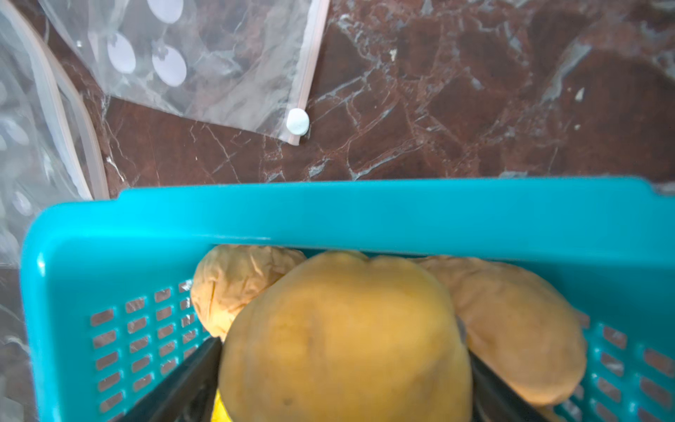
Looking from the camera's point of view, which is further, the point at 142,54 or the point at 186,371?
the point at 142,54

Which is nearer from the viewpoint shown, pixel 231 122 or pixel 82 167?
pixel 231 122

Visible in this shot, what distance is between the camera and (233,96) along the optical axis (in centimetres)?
17.6

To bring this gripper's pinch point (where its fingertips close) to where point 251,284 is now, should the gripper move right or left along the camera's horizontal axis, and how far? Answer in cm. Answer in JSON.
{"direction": "left", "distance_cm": 4.1}

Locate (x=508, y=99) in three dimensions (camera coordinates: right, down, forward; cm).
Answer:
(10.2, -6.0, 13.4)

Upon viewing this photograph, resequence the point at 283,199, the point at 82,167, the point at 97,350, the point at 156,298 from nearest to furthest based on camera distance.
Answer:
1. the point at 283,199
2. the point at 97,350
3. the point at 156,298
4. the point at 82,167

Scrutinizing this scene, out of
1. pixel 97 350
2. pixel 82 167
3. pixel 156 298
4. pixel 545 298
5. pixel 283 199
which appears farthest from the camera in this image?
pixel 82 167

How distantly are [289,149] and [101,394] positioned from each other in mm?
162

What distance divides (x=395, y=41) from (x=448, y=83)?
4.1 cm

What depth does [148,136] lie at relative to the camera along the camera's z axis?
0.207 m

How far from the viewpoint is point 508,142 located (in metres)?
0.136

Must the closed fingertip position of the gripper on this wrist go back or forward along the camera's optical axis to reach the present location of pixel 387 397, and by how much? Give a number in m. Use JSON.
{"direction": "back", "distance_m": 0.035}

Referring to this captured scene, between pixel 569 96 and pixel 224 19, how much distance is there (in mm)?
215

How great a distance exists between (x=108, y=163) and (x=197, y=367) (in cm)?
24.3

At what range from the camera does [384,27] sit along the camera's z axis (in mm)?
147

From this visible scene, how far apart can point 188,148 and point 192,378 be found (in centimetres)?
17.8

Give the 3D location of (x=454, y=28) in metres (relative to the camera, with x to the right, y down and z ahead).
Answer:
(0.073, -0.100, 0.137)

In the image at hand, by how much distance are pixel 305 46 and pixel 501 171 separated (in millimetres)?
143

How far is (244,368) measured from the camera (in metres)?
0.069

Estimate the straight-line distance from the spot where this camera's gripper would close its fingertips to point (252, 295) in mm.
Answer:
50

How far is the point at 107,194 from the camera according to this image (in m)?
0.225

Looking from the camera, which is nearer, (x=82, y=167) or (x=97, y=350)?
(x=97, y=350)

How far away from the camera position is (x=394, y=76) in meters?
0.149

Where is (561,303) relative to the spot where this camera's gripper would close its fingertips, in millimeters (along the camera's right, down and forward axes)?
(94, -16, 1)

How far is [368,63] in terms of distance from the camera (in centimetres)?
15.2

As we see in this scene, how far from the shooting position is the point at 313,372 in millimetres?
63

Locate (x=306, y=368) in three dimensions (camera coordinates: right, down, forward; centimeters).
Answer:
(-0.6, 3.9, 6.4)
